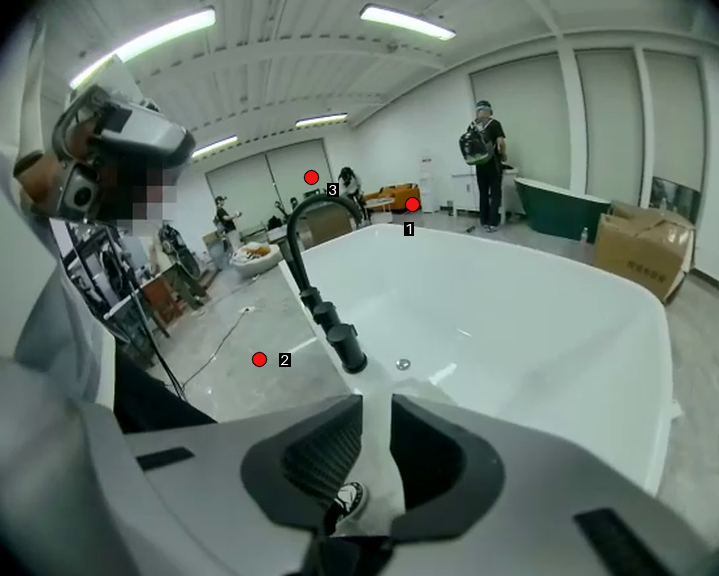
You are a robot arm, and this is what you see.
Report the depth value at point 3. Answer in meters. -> Approximately 5.61 m.
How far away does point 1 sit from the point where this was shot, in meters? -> Approximately 4.41 m.
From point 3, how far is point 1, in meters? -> Approximately 3.33 m.
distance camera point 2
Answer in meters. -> Approximately 1.32 m.
